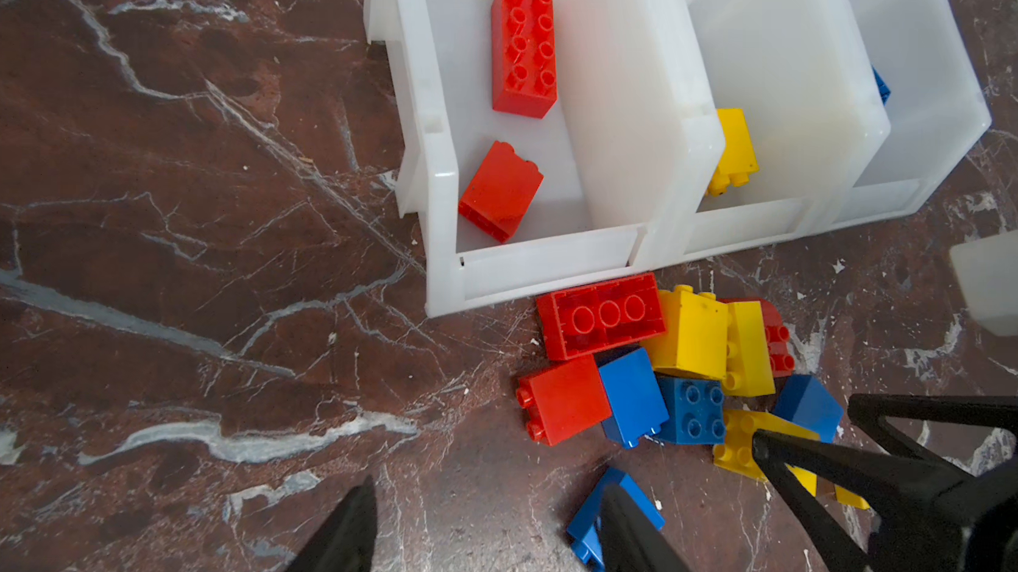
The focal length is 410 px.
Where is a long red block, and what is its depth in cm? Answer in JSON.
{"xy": [523, 7], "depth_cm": 23.2}
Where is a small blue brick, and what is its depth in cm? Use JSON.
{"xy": [629, 379], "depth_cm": 21.8}
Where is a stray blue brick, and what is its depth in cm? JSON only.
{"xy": [584, 524], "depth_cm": 20.1}
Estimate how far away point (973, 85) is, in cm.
26.0
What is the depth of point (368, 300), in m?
0.198
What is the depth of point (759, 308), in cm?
23.4
